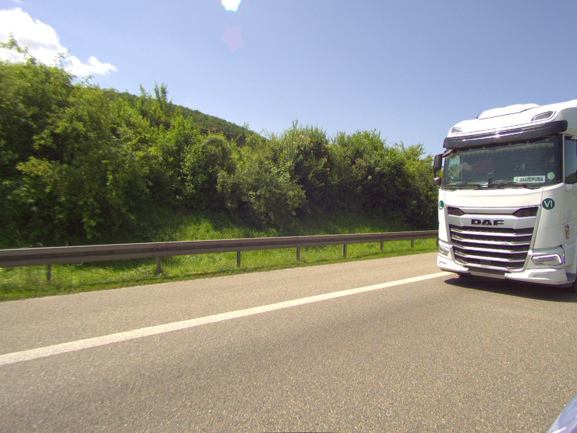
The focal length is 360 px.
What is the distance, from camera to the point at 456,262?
24.5ft

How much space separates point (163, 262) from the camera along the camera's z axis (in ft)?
27.2

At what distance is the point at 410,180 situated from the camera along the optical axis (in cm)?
2098

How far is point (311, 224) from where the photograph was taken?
1582cm

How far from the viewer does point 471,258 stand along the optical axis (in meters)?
7.22

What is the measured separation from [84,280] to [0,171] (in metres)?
4.72

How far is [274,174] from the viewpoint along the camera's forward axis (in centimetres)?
1437

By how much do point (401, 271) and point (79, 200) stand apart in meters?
8.19

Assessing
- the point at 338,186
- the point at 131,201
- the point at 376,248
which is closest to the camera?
the point at 131,201

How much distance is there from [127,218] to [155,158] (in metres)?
4.03

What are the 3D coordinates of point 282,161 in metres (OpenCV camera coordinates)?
(-0.26, -2.32, 15.56)

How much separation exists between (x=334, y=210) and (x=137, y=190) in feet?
30.1

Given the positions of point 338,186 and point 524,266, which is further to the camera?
point 338,186

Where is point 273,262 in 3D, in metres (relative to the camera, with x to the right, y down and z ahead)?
(-0.42, 1.21, 9.91)

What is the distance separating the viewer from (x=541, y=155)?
8.22 m

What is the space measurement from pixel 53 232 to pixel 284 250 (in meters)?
6.03

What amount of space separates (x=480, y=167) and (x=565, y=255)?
2.94m

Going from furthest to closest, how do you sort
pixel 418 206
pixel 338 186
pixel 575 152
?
pixel 418 206 → pixel 338 186 → pixel 575 152

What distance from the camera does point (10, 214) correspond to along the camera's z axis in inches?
357

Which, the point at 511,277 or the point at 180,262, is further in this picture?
the point at 180,262

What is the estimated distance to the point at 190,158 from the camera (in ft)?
43.0

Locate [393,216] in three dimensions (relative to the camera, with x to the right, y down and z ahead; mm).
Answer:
(6097, 6, 20392)

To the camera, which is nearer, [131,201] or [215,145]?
[131,201]
